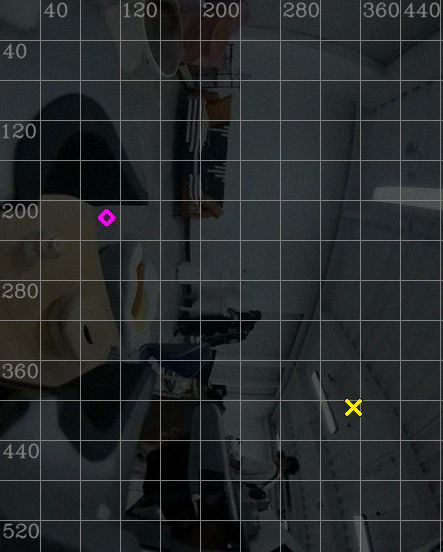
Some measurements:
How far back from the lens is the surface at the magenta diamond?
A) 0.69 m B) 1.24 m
B)
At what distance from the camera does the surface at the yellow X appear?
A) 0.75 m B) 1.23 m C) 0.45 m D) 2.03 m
D)
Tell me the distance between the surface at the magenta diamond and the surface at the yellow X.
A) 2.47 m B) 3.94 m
B)
